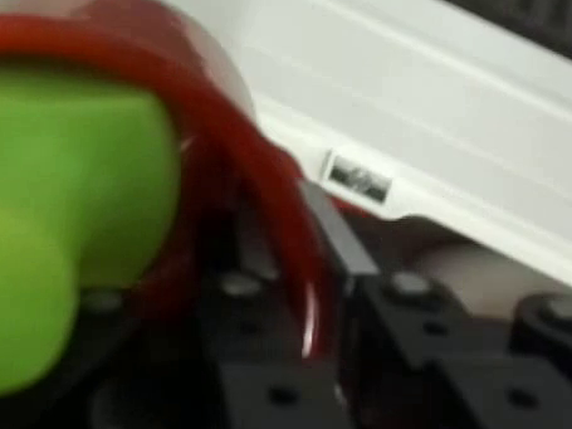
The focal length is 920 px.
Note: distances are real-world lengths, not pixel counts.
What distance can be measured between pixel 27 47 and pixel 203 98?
2.7 centimetres

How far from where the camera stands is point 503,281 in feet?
1.122

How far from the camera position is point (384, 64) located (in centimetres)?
28.3

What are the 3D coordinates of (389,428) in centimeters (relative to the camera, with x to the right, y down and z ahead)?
(1.3, 2.8, 13.1)

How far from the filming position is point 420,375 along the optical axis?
0.384 feet

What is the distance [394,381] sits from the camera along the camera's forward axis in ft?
0.418

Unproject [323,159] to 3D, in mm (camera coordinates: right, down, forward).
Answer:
(10, -17, 279)

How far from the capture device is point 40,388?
0.102 metres

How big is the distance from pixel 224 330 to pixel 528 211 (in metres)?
0.185

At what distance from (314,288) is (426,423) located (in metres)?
0.037

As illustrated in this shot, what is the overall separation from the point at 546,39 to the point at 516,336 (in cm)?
19.6

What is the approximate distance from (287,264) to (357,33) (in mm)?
152

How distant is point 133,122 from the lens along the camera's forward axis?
13.1cm

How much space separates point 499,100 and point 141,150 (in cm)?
18.2

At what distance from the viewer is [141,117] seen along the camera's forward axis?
13.2 centimetres

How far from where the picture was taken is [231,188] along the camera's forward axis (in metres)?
0.163

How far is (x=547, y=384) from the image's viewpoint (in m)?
0.111

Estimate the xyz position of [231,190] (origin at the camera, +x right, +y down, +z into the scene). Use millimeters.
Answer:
(-10, -4, 164)
